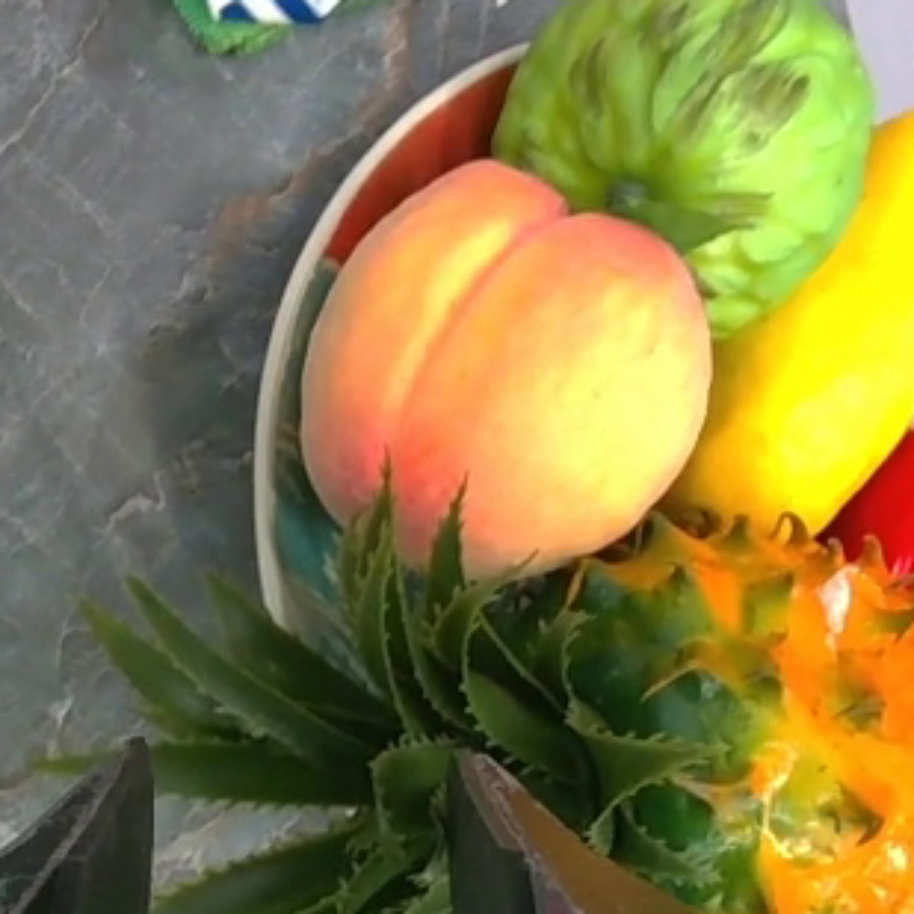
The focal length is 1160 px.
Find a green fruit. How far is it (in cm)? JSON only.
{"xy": [690, 102], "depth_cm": 20.3}
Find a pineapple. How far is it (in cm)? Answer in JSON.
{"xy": [755, 717], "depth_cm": 18.8}
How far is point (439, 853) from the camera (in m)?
0.16
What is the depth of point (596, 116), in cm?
21.4
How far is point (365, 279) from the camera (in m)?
0.20
